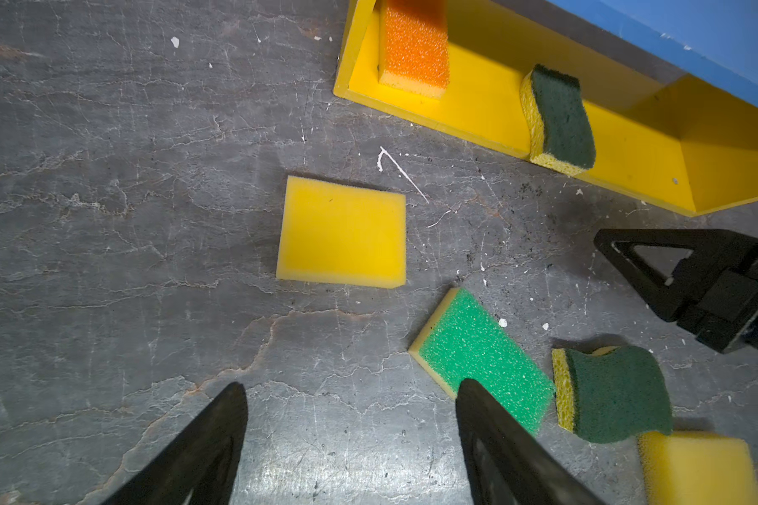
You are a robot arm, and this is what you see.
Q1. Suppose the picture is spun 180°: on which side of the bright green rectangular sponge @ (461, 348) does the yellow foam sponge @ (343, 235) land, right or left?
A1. Right

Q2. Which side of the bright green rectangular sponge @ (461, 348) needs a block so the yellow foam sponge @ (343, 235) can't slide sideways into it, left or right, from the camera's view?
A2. Left

